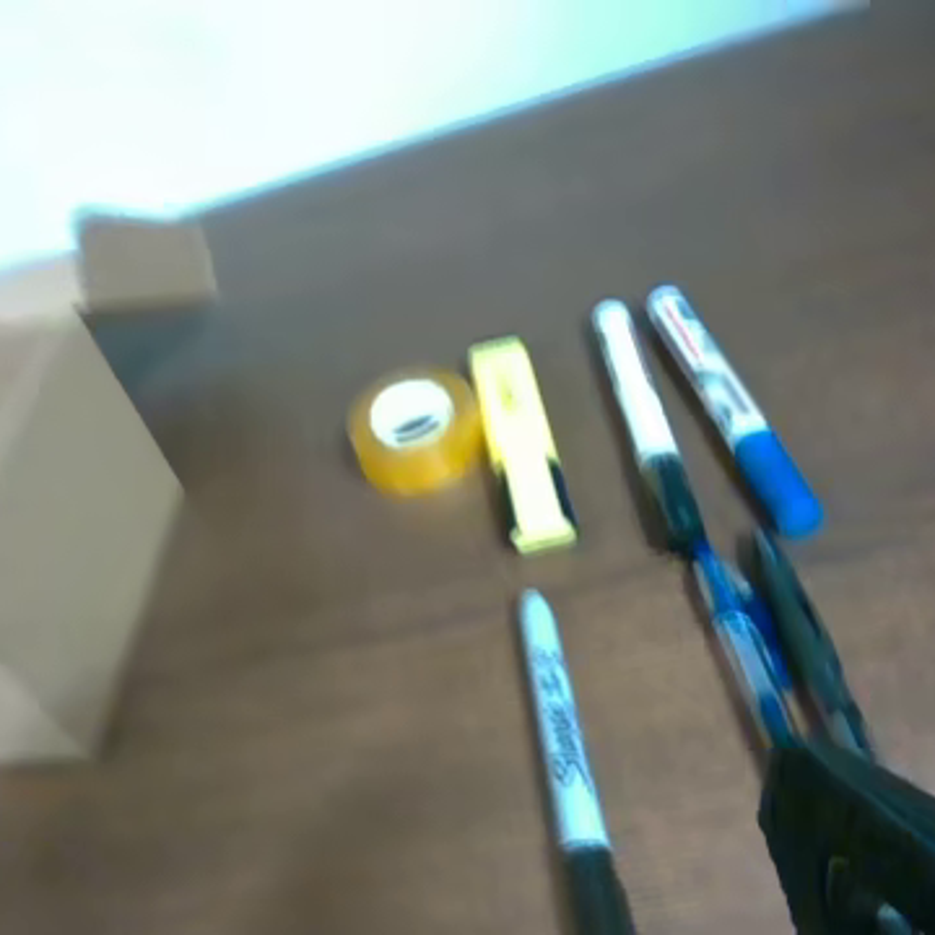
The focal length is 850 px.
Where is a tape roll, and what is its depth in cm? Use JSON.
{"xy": [414, 416], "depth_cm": 35.7}
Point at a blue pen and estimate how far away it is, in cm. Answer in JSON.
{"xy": [767, 466], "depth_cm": 28.6}
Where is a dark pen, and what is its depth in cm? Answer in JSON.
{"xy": [806, 645], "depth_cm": 24.4}
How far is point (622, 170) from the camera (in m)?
0.481
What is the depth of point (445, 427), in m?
0.343
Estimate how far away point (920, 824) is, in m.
0.071
